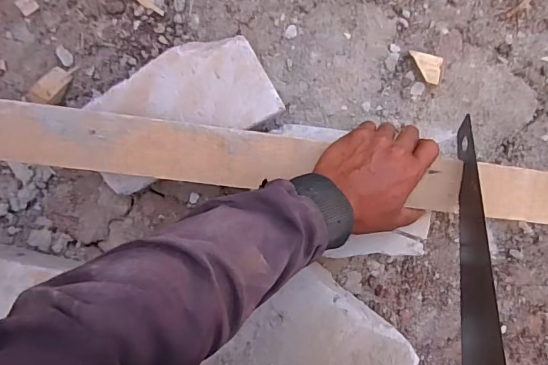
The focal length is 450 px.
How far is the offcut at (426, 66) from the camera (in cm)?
55.3
